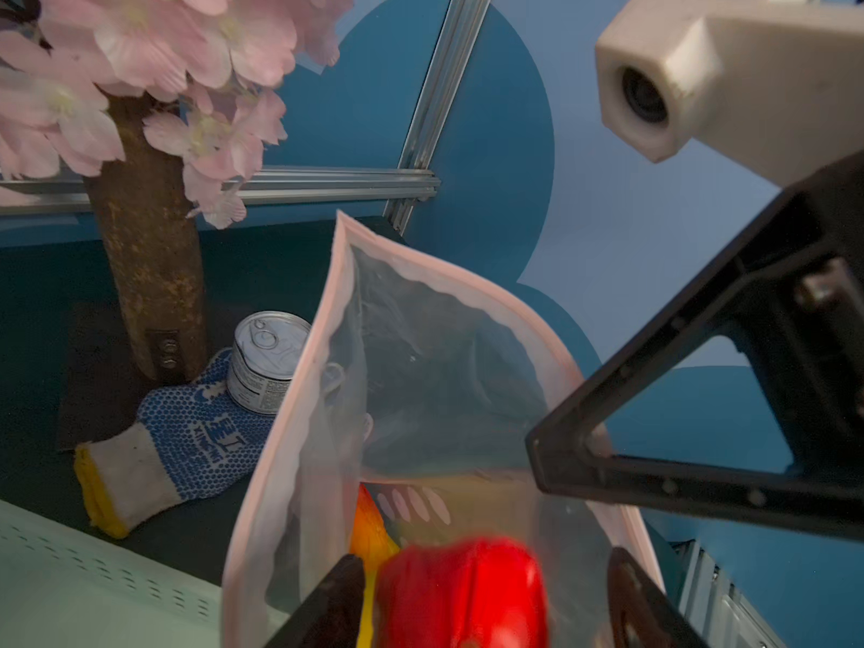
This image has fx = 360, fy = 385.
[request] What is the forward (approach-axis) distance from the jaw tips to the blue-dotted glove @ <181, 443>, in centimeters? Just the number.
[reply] 17.0
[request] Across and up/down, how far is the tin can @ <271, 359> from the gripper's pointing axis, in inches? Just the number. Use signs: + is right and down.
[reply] [-7.2, 2.3]
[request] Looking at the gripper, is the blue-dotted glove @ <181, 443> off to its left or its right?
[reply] left
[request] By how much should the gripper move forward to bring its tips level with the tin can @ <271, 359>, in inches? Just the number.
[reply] 8.3
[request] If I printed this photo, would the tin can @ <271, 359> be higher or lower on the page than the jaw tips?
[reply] higher
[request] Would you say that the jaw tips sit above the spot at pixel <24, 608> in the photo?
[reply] yes
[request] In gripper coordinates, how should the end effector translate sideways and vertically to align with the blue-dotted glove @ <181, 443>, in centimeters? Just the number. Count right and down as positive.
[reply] [-24.7, 10.7]
